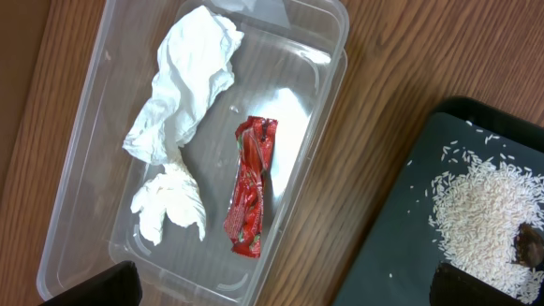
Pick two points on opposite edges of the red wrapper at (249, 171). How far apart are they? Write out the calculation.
Physical span ≈ 13.4 cm
Edges: (239, 253), (257, 117)
Apparent span = √((257 − 239)² + (253 − 117)²) = 137 px
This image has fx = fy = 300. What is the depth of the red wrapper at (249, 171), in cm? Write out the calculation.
Depth = focal length × physical span ÷ apparent span = 300 × 13.4 ÷ 137 = 29.3 cm
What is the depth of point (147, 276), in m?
0.37
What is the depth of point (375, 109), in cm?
30.7
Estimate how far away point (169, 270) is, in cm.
36.1
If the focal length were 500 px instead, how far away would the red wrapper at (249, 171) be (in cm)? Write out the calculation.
Depth = focal length × physical span ÷ apparent span = 500 × 13.4 ÷ 137 = 48.9 cm
